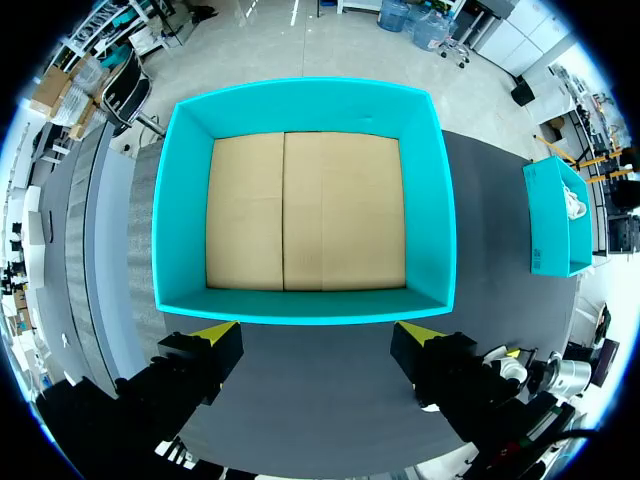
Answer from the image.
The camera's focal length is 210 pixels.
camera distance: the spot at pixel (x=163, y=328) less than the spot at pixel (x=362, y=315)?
No.
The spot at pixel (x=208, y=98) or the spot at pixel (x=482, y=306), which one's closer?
The spot at pixel (x=208, y=98).
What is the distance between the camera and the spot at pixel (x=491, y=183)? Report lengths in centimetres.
~35.1 centimeters.
